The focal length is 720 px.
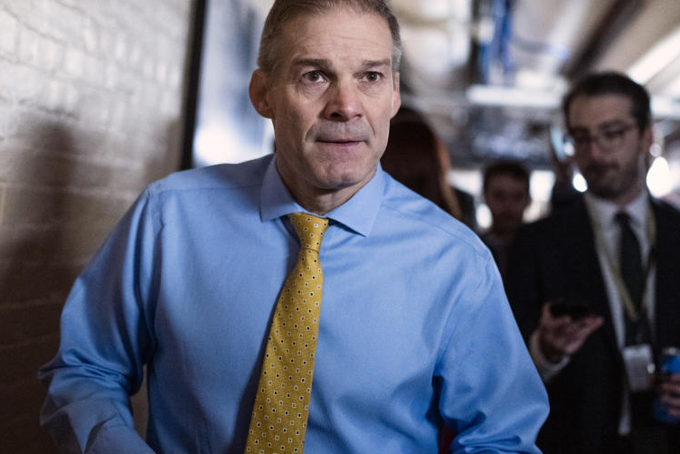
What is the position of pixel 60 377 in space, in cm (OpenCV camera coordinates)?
(-48, 26, 122)

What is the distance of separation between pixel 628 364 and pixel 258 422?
1.05m

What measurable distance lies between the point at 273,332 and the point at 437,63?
4532mm

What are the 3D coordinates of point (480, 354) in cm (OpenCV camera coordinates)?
(24, 22, 124)

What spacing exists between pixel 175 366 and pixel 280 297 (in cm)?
22

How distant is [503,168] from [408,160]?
1597 mm

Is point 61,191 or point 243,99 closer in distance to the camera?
point 61,191

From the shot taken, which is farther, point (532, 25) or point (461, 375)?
point (532, 25)

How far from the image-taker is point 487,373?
4.05 feet

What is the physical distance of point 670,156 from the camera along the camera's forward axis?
10.6m

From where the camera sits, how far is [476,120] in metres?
9.34

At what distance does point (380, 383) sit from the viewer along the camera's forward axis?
3.85ft

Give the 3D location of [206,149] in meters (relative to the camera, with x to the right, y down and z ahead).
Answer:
(-0.46, -0.26, 2.47)

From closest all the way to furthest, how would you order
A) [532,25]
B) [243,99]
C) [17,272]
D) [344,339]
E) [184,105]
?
1. [344,339]
2. [17,272]
3. [184,105]
4. [243,99]
5. [532,25]

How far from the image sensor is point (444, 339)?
123 centimetres

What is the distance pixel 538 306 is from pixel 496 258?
390 millimetres

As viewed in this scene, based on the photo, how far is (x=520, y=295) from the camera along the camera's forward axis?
6.32 feet

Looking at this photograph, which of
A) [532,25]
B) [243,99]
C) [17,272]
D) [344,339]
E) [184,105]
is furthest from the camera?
[532,25]

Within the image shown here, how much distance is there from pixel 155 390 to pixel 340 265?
0.39 metres

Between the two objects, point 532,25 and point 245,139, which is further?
point 532,25

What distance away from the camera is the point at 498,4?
4758 mm

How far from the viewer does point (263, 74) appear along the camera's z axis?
50.9 inches

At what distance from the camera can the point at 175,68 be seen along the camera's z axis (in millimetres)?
2273
